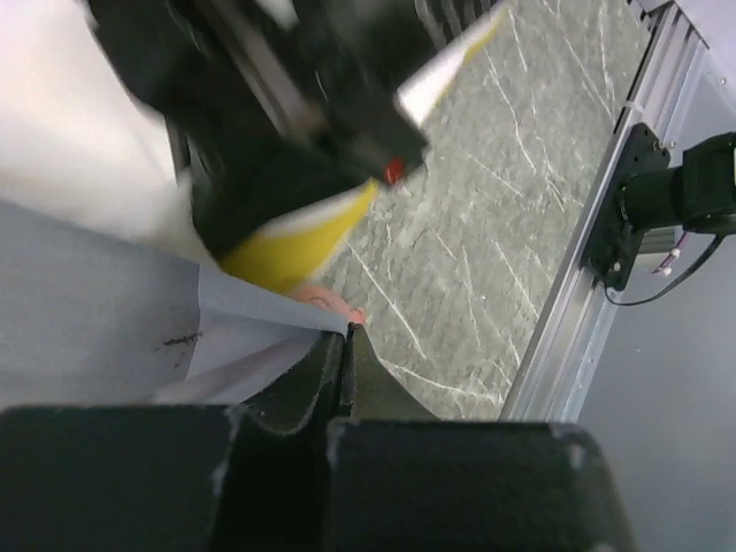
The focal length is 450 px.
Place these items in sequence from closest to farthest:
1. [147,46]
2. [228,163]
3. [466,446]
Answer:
[466,446] → [147,46] → [228,163]

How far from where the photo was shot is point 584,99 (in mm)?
498

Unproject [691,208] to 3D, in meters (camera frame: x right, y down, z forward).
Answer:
(0.312, -0.067, 0.427)

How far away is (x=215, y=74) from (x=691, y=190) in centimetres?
48.7

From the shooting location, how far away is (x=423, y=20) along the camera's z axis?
0.098 metres

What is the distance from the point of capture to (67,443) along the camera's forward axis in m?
0.032

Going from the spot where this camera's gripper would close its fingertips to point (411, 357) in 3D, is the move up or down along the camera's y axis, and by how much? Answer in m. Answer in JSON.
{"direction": "down", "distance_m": 0.049}

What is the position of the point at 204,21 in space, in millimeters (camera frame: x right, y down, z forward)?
(-29, -46, 80)

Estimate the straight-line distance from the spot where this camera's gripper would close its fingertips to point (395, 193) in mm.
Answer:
254

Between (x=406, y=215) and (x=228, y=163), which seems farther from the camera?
(x=406, y=215)

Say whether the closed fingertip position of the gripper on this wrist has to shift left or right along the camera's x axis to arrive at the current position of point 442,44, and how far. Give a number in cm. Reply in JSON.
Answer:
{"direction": "right", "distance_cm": 2.4}

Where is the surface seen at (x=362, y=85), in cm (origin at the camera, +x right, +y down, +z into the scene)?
(-0.1, -3.7, 8.7)

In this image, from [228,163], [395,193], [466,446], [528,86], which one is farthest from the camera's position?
[528,86]

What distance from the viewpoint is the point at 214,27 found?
0.263 feet

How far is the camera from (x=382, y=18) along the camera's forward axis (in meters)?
0.095

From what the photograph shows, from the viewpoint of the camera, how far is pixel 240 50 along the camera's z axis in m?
0.079

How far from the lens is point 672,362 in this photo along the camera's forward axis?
553 mm

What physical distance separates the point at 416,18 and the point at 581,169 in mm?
459

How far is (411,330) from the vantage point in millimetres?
389

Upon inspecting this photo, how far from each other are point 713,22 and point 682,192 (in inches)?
12.22

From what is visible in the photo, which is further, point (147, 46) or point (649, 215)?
point (649, 215)

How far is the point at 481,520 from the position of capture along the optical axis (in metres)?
0.028

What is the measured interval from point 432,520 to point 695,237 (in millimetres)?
702

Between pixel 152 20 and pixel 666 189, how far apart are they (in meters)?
0.520

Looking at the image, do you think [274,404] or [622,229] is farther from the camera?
[622,229]

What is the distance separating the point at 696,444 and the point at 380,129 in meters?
0.672

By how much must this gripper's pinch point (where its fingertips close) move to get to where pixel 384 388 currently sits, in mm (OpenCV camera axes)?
(10, 4, -59)
